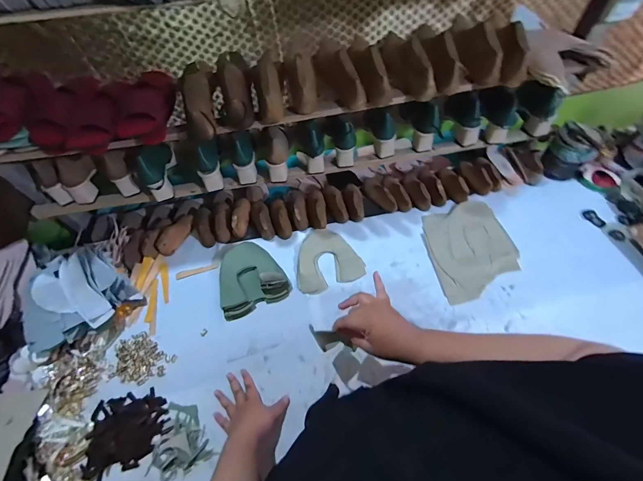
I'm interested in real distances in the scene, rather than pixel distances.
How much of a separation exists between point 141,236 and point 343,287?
59.0 cm

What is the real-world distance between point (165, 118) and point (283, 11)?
1.476ft

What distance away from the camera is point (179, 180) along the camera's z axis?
1.26 meters

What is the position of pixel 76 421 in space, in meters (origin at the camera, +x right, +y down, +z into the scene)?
(-0.524, 0.388, 0.685)

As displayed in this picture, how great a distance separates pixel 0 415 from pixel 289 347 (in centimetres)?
63.2

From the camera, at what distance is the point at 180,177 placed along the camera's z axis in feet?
4.15

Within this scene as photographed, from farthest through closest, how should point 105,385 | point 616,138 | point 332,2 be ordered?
point 616,138 → point 332,2 → point 105,385

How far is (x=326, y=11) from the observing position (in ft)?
2.78

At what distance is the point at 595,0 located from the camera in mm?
711

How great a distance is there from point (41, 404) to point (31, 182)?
57.4 centimetres

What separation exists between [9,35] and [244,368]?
103.9 centimetres

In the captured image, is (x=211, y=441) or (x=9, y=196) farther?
(x=9, y=196)

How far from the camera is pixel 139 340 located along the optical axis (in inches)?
30.39

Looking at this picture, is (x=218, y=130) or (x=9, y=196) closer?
(x=218, y=130)

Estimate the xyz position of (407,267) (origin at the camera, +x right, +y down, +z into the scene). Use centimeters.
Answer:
(22.3, 7.1, 82.1)

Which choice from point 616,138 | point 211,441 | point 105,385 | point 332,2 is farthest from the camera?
point 616,138

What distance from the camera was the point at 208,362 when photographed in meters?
0.74

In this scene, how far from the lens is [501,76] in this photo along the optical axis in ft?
2.29

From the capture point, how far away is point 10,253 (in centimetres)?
78.6

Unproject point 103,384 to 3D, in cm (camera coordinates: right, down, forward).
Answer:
(-49.6, 32.7, 72.6)

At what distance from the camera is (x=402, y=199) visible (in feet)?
2.91

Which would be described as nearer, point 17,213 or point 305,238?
point 305,238

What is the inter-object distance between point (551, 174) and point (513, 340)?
2.299 ft
